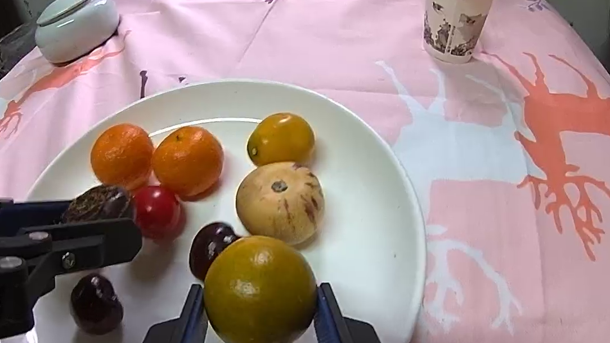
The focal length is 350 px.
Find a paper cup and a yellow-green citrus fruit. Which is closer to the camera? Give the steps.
Paper cup: pixel (456, 13), depth: about 23.2 cm
Yellow-green citrus fruit: pixel (261, 297), depth: about 10.3 cm
Depths: 10.3 < 23.2
Closer: yellow-green citrus fruit
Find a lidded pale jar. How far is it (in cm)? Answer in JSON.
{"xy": [76, 23], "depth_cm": 39.0}
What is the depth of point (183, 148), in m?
0.20
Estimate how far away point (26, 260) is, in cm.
8.5
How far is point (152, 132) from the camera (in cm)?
25.3
